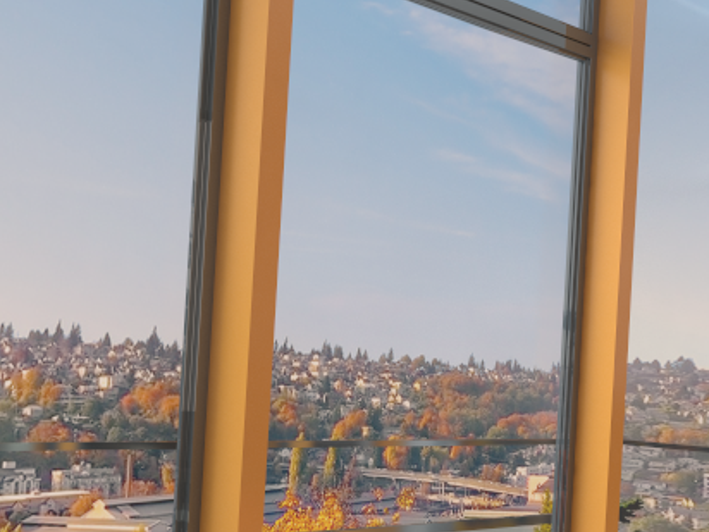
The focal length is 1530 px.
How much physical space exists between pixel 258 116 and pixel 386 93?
0.89m

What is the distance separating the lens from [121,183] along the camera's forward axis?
177 inches

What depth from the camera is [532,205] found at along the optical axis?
621 centimetres

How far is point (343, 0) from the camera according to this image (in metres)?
5.28

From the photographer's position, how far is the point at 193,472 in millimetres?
4689

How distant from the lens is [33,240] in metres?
4.25

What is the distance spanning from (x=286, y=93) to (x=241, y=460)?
3.75 feet

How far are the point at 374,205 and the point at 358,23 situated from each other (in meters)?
0.64

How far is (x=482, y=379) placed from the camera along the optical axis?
595 cm

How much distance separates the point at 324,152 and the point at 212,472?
3.92 ft

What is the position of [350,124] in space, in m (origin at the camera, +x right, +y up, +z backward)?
(-0.01, 0.49, -5.31)

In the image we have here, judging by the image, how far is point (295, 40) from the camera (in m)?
5.09

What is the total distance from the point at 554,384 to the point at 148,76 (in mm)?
2524

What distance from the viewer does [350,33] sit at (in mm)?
5311

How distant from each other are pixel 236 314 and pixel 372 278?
849 millimetres

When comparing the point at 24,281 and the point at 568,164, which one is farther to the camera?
the point at 568,164

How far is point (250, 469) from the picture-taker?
15.3 ft

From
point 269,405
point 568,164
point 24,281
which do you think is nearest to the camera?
point 24,281

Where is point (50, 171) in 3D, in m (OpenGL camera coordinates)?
(-0.85, 0.26, -4.30)

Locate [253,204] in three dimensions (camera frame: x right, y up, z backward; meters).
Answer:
(-0.31, 0.19, -4.68)

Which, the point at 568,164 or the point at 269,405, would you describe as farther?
the point at 568,164

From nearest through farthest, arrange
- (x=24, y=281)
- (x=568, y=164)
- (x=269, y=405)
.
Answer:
1. (x=24, y=281)
2. (x=269, y=405)
3. (x=568, y=164)
